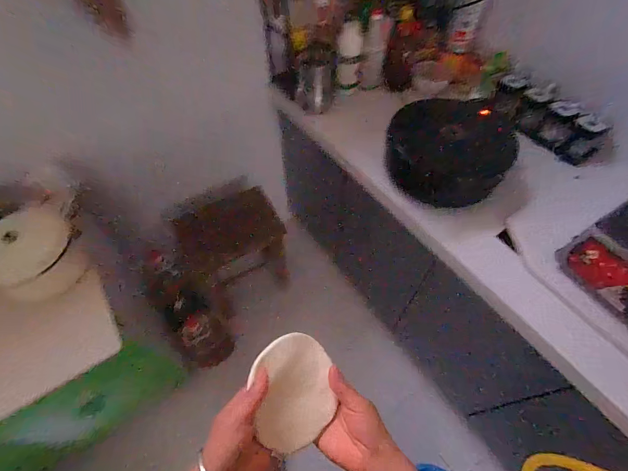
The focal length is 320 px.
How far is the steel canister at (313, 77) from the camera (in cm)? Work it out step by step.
Edge pixels: (320, 40), (313, 113)
Actual span: about 22.4 cm
Span in pixels = sqrt((320 - 313)^2 + (113 - 40)^2) = 73 px
Distance from the camera = focal length * actual span / span in pixels = 320 * 22.4 / 73 = 98.2 cm
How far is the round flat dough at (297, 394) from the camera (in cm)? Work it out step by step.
Edge pixels: (292, 332), (292, 454)
Actual span: about 14.7 cm
Span in pixels = 454 - 332 = 122 px
Distance from the camera = focal length * actual span / span in pixels = 320 * 14.7 / 122 = 38.6 cm
